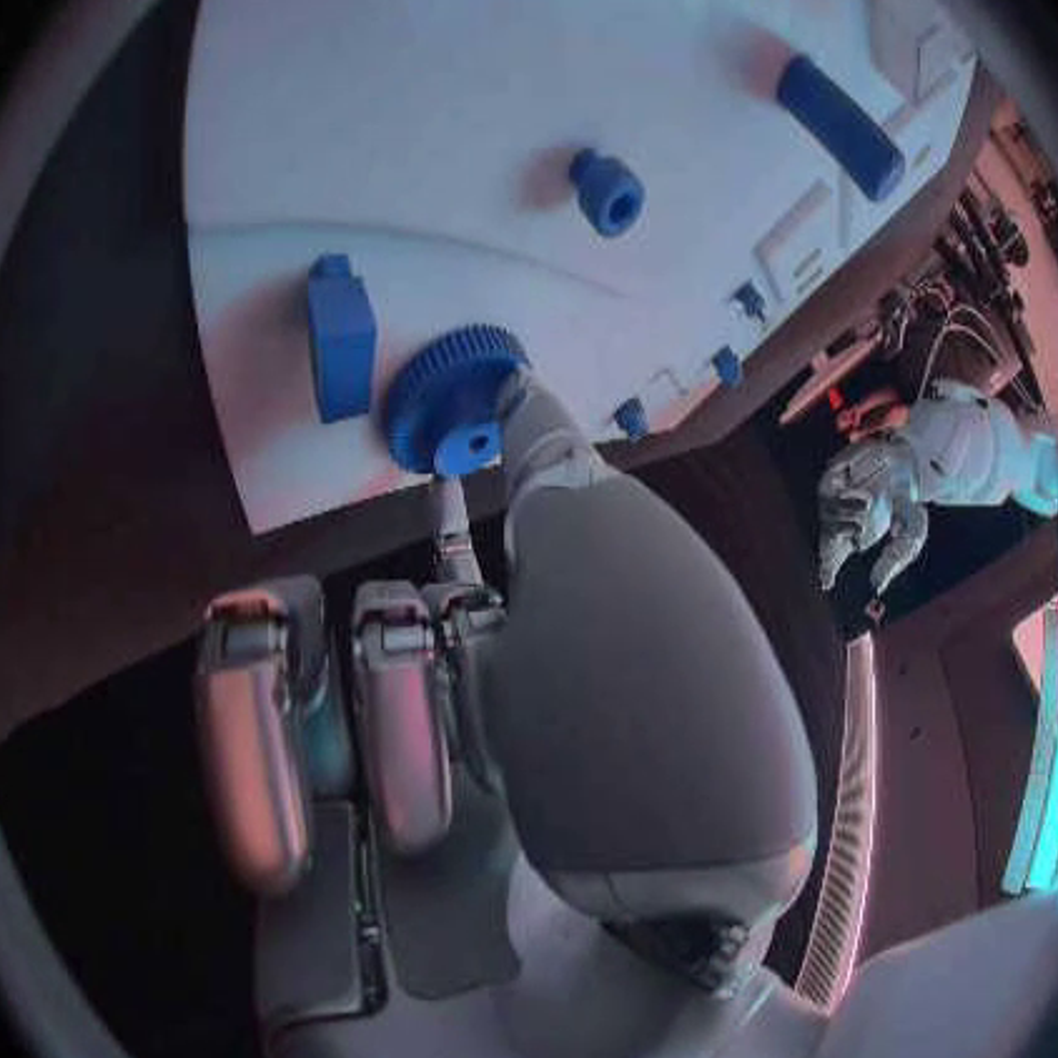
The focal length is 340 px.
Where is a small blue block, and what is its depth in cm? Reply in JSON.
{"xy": [337, 334], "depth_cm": 5.1}
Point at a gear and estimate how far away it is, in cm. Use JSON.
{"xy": [460, 399], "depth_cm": 10.9}
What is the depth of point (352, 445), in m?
0.117
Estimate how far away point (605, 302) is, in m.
0.122
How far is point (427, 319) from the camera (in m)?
0.088
